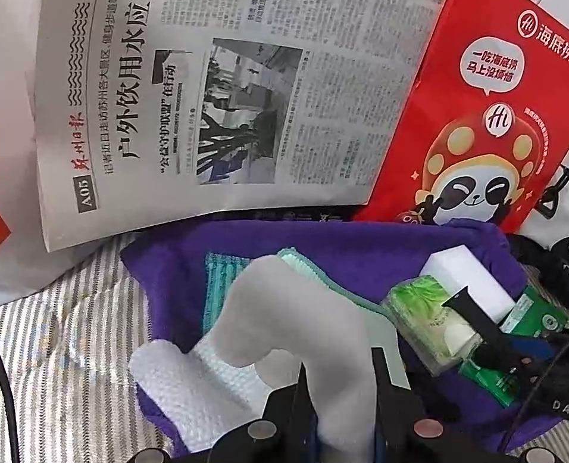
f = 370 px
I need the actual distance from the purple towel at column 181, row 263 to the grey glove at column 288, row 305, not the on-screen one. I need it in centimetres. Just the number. 17.8
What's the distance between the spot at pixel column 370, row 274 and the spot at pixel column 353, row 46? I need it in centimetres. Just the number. 19.0
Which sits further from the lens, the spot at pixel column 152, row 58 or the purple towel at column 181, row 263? purple towel at column 181, row 263
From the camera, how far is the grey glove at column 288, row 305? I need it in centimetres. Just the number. 8.9
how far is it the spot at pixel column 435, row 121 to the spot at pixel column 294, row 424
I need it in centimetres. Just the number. 27.8
